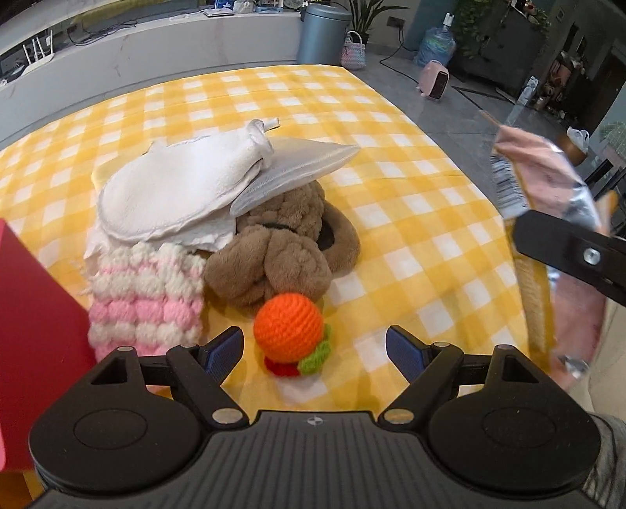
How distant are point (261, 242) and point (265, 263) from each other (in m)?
0.013

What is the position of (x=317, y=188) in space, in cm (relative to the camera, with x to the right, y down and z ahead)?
(0.2, -5.5, 21.4)

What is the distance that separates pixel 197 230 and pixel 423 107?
1.611 m

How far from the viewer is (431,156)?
349mm

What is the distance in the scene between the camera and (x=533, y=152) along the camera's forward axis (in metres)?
0.081

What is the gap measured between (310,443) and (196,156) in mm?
223

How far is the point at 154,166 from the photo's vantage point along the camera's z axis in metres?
0.204

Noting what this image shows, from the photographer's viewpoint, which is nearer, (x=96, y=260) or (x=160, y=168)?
(x=96, y=260)

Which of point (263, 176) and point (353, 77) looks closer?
point (263, 176)

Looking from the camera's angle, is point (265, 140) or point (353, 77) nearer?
point (265, 140)

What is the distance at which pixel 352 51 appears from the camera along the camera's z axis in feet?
4.507

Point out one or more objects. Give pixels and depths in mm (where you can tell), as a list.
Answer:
- orange crocheted ball (289, 327): 152 mm
- yellow checked cloth (411, 219): 273 mm
- red box (35, 313)
- brown plush toy (285, 250): 171 mm

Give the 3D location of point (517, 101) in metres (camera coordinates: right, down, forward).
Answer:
(2.292, -1.816, 2.320)

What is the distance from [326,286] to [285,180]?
7.0cm

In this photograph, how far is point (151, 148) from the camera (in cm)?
26.0

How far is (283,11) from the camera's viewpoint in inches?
46.15

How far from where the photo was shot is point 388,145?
33.7cm

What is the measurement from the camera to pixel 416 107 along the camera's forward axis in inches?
53.34
